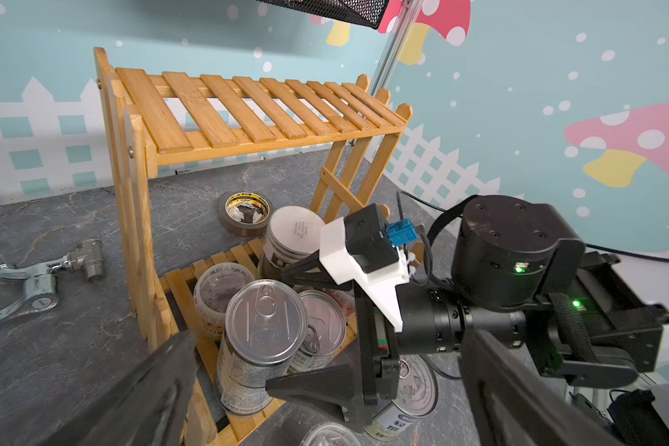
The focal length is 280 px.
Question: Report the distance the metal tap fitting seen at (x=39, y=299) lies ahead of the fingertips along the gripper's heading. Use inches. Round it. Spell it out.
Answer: Six inches

